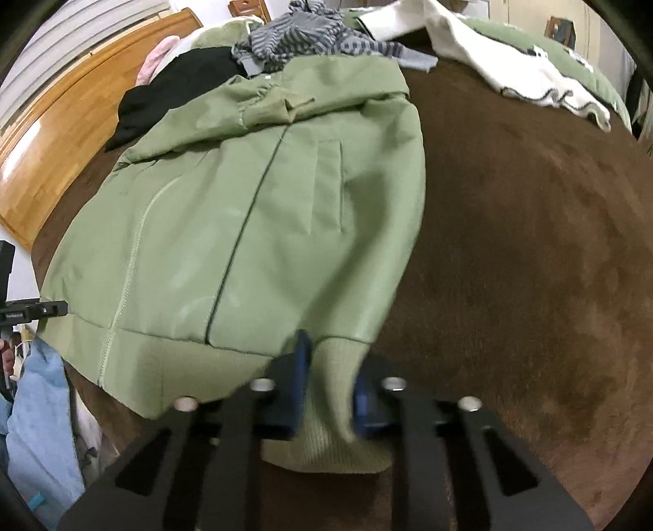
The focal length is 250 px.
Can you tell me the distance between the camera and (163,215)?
0.194 meters

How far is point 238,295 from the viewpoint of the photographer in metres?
0.147

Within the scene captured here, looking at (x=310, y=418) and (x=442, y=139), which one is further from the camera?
(x=442, y=139)

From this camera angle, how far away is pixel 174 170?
269 millimetres

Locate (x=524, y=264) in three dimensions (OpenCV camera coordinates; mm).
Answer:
(140, -6, 135)

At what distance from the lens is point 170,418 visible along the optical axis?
5.8 centimetres

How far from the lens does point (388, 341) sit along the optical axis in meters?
0.131

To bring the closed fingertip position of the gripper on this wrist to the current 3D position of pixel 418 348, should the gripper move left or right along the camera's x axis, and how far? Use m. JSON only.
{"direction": "right", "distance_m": 0.050}

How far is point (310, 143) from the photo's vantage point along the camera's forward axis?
23.3 centimetres

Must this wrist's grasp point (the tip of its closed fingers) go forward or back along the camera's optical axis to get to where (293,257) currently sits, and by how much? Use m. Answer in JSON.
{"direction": "forward", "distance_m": 0.028}

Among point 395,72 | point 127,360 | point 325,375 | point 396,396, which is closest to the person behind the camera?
point 396,396

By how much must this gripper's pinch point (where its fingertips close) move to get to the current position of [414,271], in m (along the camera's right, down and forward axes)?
(0.055, -0.037, 0.021)

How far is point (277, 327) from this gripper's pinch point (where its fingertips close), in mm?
28

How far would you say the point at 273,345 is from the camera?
0.418 feet

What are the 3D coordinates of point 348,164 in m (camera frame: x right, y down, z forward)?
(0.020, -0.091, 0.198)

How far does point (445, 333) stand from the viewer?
0.126m

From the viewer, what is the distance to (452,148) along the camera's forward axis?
0.685 feet

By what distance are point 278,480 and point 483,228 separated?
209 mm

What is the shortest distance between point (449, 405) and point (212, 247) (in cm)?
17.1

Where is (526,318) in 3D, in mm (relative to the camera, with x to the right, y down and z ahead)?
(126, 28, 117)

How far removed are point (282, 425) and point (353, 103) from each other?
335 mm

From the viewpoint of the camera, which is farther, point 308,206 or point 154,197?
point 154,197

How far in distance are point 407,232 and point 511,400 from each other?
11.7 cm

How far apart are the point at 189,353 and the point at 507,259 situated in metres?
0.212

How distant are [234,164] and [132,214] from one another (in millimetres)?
133

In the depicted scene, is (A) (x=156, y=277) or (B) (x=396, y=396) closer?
(B) (x=396, y=396)

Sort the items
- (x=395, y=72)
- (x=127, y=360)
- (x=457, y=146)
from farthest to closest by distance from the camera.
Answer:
(x=395, y=72)
(x=457, y=146)
(x=127, y=360)
